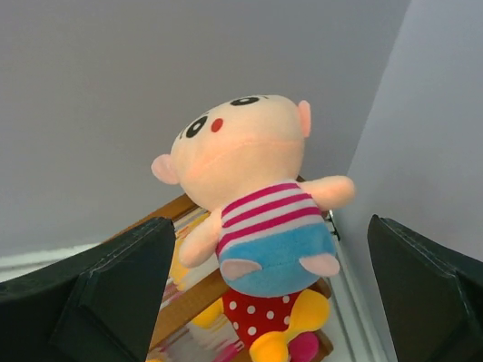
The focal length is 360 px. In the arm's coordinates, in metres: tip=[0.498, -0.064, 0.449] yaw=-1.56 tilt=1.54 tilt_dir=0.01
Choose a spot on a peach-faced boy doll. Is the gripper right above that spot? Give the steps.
Peach-faced boy doll: at (256, 190)
Spot straight below the gripper: (251, 355)
Offset right in the image ~ -0.002 m
Offset up in the image ~ 0.079 m
Image right, in the arm's axes = (cos(yaw), sin(yaw)) = (cos(-1.56), sin(-1.56)) = (0.011, -1.000)
Image up, in the arm's axes = (-sin(yaw), cos(yaw)) = (1.000, 0.011)
Move = offset right * image right + offset up * image up = -0.002 * (0.011, -1.000) + 0.079 * (1.000, 0.011) = (0.079, 0.003) m
Goal = tip + move = (0.498, -0.064) + (0.079, 0.003) = (0.577, -0.061) m
Length of the move = sqrt(0.079**2 + 0.003**2) = 0.079 m
Lined up (within 0.02 m)? 0.079 >= 0.02, so no
